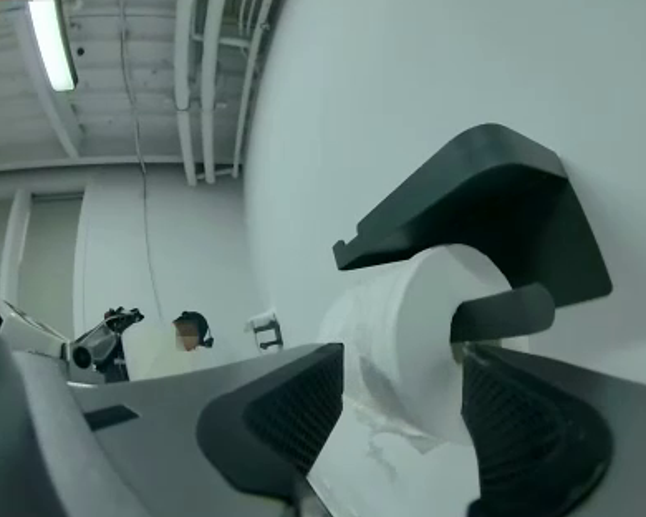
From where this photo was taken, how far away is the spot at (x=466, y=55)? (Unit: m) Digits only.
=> 0.14
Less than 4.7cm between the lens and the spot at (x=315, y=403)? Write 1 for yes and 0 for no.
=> 0
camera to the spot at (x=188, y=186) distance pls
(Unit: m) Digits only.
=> 2.04
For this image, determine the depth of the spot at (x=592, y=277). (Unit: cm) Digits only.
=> 10
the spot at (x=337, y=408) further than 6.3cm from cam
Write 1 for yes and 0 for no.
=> 1
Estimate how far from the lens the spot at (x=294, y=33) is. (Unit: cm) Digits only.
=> 63
